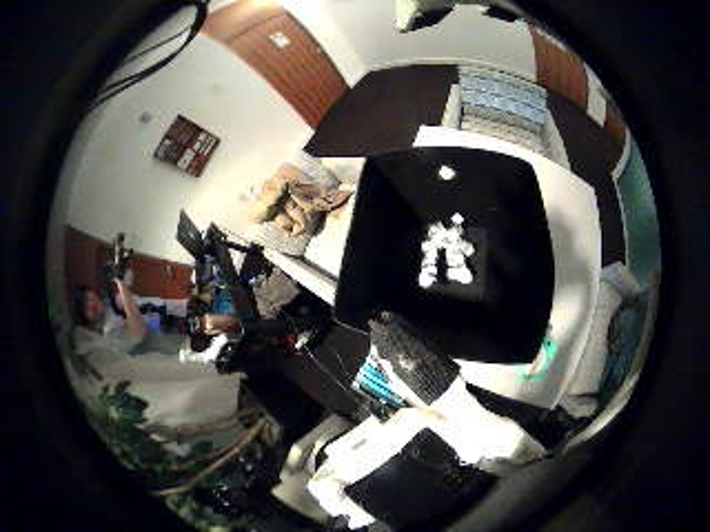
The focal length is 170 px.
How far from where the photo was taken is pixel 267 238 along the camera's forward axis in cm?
89.7

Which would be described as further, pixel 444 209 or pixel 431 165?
pixel 444 209

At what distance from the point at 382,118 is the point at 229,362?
2700 mm

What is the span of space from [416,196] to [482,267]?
25.7 cm

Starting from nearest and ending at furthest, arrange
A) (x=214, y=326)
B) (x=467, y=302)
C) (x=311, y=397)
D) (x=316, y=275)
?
(x=467, y=302) → (x=214, y=326) → (x=316, y=275) → (x=311, y=397)

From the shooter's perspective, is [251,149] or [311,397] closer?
[311,397]

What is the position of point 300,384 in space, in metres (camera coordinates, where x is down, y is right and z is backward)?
(1.183, -0.500, -1.335)

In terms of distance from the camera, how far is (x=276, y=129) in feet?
6.170

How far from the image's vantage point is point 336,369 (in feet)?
4.026

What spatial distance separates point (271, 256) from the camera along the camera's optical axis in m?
1.019

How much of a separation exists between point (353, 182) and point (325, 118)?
2.251 m

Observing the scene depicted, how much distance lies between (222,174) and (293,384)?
264.0 centimetres

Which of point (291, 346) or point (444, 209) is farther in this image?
point (291, 346)

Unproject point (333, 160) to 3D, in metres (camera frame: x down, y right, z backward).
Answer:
(-0.656, -0.121, -0.972)

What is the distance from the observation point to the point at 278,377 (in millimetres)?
1364

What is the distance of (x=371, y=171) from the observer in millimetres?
271

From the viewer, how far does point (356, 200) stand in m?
0.250

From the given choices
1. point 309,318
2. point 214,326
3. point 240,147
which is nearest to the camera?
point 214,326

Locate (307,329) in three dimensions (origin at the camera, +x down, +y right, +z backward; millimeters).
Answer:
(423, -284, -983)

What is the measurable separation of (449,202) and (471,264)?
0.177 meters

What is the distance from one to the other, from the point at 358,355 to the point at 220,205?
2468 millimetres

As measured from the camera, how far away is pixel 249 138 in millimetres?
1686

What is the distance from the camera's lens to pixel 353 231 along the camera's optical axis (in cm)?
24.5
